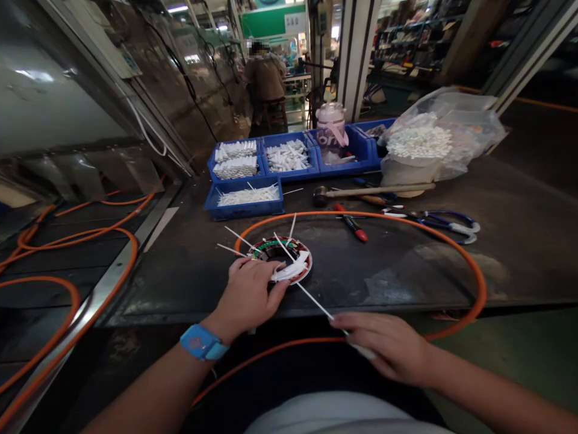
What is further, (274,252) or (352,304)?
(274,252)

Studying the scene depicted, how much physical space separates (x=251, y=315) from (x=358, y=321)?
12.8 centimetres

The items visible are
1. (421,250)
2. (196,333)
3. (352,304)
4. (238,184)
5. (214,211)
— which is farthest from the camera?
(238,184)

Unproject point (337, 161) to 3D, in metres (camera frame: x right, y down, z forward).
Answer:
(0.149, -0.225, 0.580)

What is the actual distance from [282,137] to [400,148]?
0.419m

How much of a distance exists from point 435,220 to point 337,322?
1.137 feet

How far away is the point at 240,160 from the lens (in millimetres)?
550

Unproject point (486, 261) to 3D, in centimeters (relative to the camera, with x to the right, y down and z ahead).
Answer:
(35.0, 10.3, 34.0)

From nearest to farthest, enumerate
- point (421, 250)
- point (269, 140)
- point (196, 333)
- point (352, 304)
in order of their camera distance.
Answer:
point (196, 333) → point (352, 304) → point (421, 250) → point (269, 140)

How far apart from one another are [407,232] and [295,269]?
0.272 metres

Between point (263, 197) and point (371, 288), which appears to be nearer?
point (371, 288)

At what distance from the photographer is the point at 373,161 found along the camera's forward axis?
0.537m

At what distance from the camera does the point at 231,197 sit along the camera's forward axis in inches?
20.83

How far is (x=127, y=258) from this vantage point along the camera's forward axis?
437mm

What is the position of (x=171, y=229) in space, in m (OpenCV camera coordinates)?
(-0.319, 0.045, 0.508)

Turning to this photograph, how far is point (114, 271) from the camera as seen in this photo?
0.421 meters

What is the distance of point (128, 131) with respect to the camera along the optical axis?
496mm

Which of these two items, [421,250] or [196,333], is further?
[421,250]

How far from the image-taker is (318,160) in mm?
539

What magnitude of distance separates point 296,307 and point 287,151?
563 mm

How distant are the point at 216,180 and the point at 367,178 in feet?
1.548

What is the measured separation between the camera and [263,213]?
483mm

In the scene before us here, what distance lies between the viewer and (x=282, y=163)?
0.580 m
